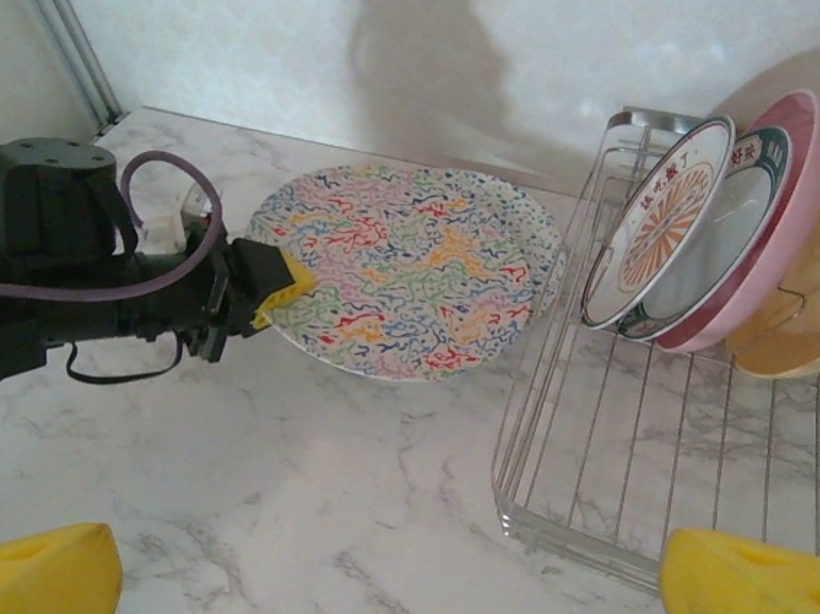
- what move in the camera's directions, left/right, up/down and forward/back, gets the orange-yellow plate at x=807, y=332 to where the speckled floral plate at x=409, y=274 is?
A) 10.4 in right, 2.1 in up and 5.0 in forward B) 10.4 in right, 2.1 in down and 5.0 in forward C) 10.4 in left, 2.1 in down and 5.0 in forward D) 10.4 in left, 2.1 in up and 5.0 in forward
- D
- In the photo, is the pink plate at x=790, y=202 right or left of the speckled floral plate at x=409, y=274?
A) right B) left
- A
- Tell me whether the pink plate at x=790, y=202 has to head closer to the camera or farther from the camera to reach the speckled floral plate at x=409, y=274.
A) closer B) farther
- B
